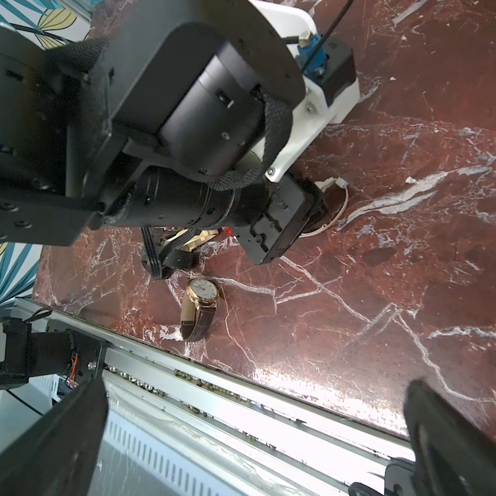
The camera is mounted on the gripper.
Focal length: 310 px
Which way, and how far, should the hand shift sideways to be centered on the watch near (200, 297) (metres)?
=> Left by 0.058 meters.
What is the depth gap between the gripper fingertips and the watch near (200, 297), along the approach direction only (metres)?
=> 0.215 meters.
